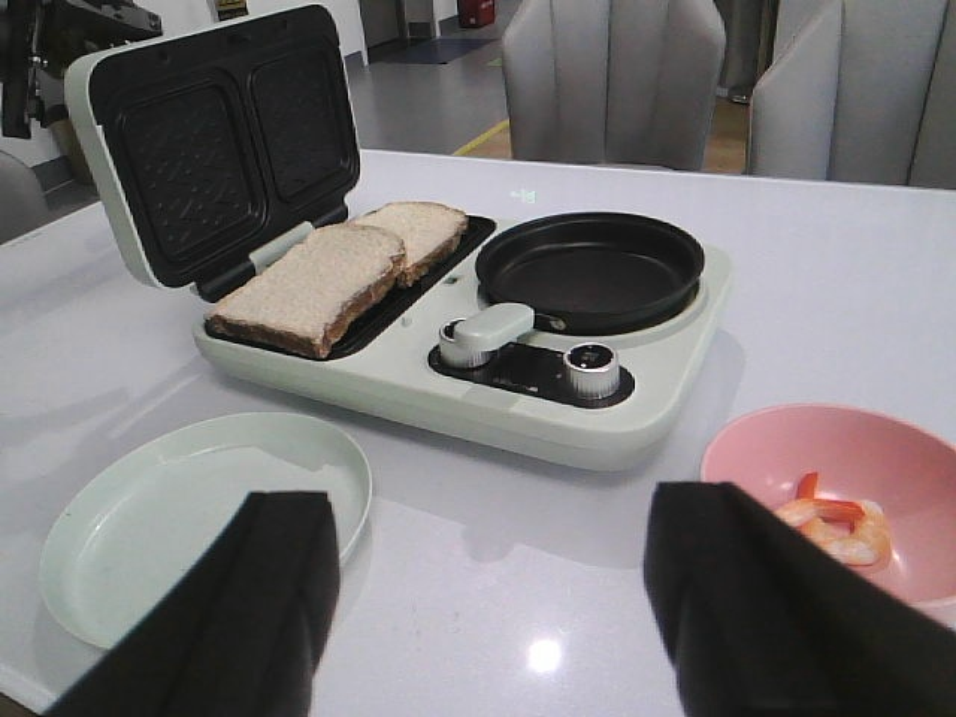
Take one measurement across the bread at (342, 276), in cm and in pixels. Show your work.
Physical size ≈ 13.2 cm
Opposite edges: (254, 342), (396, 237)
Apparent size = √((396 - 254)² + (342 - 237)²) = 177 px
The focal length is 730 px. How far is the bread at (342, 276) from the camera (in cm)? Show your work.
Distance from the camera = focal length × physical size / apparent size = 730 × 13.2 / 177 = 54.4 cm
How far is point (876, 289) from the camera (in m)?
0.611
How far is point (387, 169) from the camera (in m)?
0.979
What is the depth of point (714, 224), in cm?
74.3
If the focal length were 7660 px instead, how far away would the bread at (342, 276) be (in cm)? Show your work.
Distance from the camera = focal length × physical size / apparent size = 7660 × 13.2 / 177 = 571.3 cm
